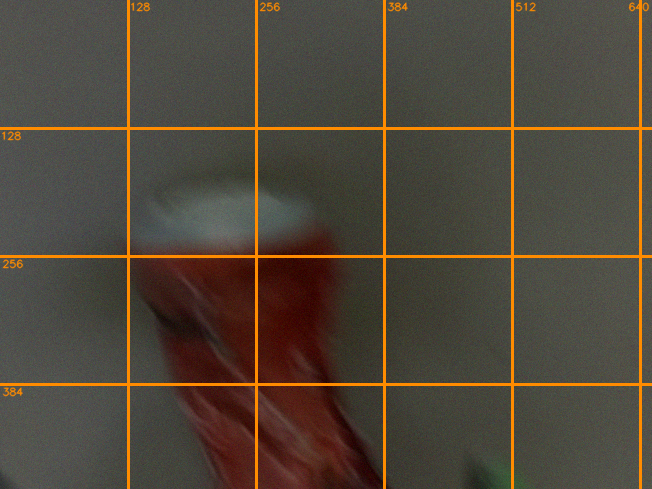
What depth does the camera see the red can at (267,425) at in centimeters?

21.4 centimetres

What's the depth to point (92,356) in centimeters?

24.1 centimetres

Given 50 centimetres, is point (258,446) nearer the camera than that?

yes

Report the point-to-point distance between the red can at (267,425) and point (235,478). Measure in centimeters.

2.1 centimetres

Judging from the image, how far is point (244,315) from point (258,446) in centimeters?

3.8 centimetres

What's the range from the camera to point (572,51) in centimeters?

25.0 centimetres

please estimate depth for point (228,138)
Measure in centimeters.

23.7 centimetres

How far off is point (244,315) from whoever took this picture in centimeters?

20.4 centimetres

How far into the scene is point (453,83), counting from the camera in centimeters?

24.5 centimetres

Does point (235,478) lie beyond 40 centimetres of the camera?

no

